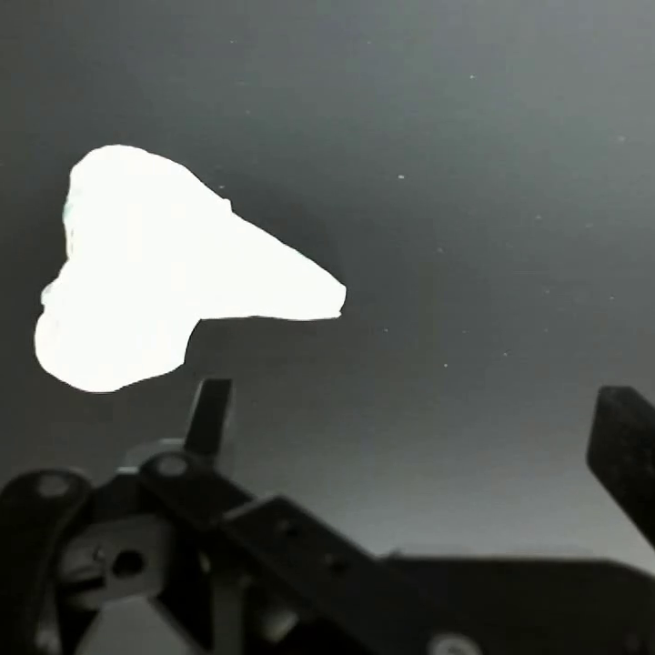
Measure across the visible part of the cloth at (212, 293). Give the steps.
Actual size ≈ 18.2 cm
Edge pixels: (66, 258), (320, 319)
Apparent size = sqrt((320 - 66)^2 + (319 - 258)^2) = 261 px
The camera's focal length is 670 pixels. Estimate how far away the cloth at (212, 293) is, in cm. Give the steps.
Distance = focal length * actual size / apparent size = 670 * 18.2 / 261 = 46.7 cm
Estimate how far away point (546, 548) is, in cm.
60.4
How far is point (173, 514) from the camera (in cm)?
10.4
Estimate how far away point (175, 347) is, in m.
0.501
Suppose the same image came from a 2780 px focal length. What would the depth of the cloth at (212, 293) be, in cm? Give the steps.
Distance = focal length * actual size / apparent size = 2780 * 18.2 / 261 = 193.9 cm
